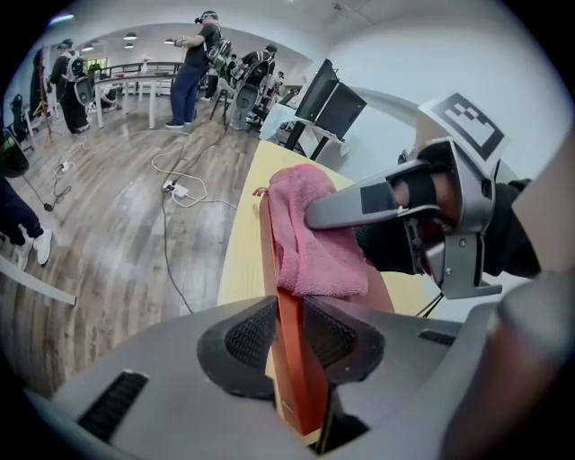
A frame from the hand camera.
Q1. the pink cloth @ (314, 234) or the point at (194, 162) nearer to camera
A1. pink cloth @ (314, 234)

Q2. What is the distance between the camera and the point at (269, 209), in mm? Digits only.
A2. 147

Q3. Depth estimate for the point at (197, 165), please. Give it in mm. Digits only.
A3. 1170

